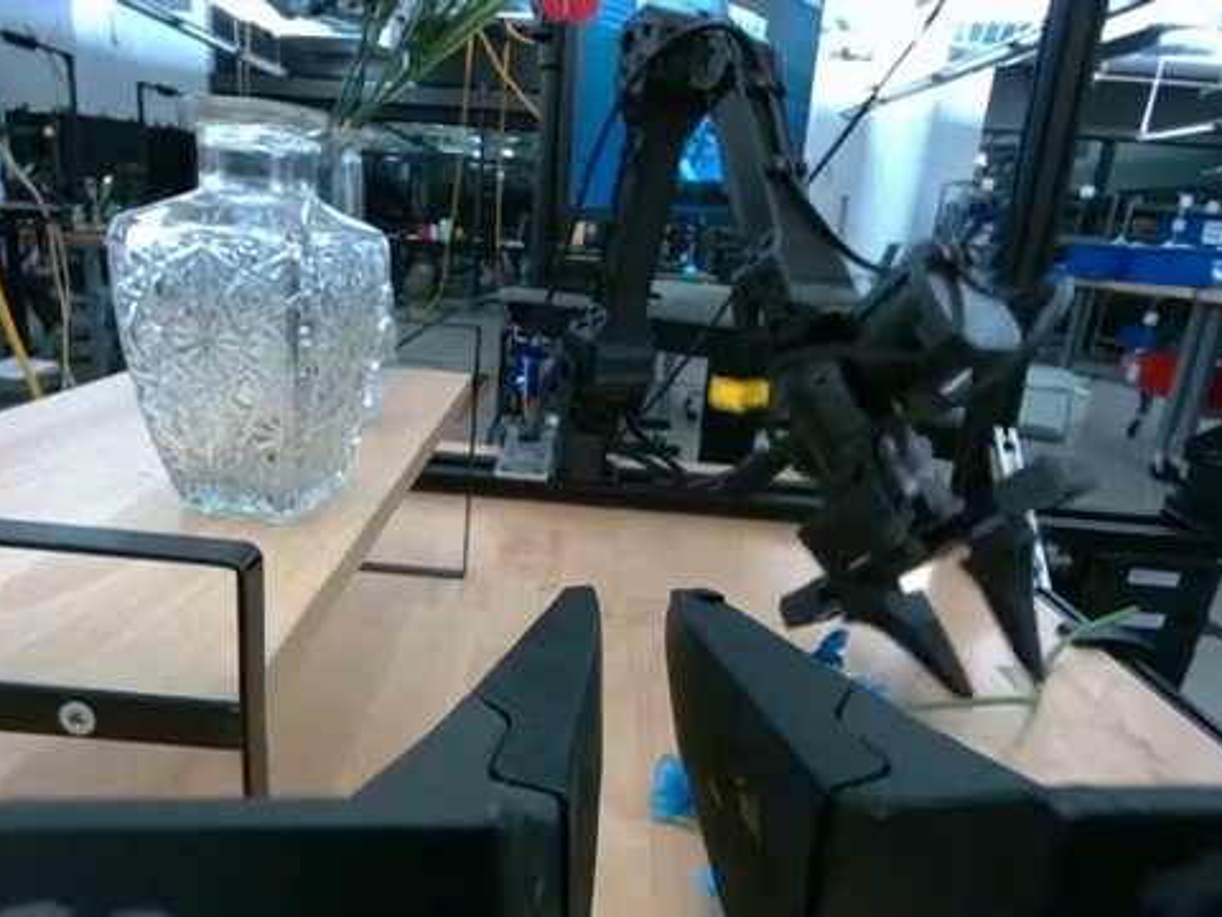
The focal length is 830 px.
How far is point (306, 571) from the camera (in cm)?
24.1
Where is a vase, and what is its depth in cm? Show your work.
Pixel: (248, 268)
Edges: (237, 101), (269, 517)
Span in pixels = √((269 - 237)² + (517 - 101)²) = 417 px
Actual span ≈ 13.3 cm
Distance from the camera = focal length × actual span / span in pixels = 830 × 13.3 / 417 = 26.5 cm
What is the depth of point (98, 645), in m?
0.188
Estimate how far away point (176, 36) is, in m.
4.290
